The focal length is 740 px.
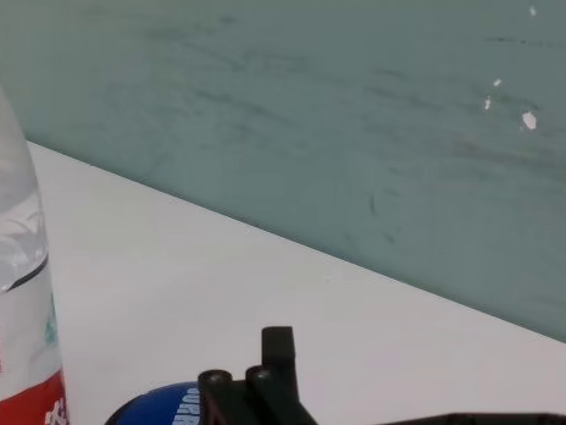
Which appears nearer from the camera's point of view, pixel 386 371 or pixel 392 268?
pixel 386 371

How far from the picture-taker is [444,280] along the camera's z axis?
1.596ft

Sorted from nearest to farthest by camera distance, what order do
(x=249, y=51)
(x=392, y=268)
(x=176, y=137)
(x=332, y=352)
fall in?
(x=332, y=352), (x=392, y=268), (x=249, y=51), (x=176, y=137)

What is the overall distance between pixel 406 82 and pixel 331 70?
6.2 cm

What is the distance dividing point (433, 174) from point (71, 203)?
34.6 cm

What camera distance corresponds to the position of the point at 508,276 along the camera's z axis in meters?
0.45

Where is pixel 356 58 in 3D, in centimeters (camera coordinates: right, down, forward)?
(4.8, -10.1, 49.0)

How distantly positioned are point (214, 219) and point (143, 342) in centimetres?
20.3

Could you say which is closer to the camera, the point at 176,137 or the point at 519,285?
the point at 519,285

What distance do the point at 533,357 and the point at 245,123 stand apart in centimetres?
28.2

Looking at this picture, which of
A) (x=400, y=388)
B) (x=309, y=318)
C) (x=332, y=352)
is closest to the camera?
(x=400, y=388)

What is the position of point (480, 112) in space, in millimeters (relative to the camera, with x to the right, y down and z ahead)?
(114, -57, 436)

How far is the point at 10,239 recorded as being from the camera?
218mm

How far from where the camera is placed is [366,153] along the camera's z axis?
0.51m

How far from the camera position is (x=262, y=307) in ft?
1.56

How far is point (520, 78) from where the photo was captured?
414mm

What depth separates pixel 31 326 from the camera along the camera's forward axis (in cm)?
23.0

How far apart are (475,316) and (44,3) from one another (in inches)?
21.44

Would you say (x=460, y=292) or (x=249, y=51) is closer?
(x=460, y=292)

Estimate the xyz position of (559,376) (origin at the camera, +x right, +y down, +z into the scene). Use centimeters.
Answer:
(14.7, 8.8, 40.0)

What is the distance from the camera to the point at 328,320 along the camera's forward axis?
18.00 inches

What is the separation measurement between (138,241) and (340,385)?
246mm

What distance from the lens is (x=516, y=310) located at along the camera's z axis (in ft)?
1.49
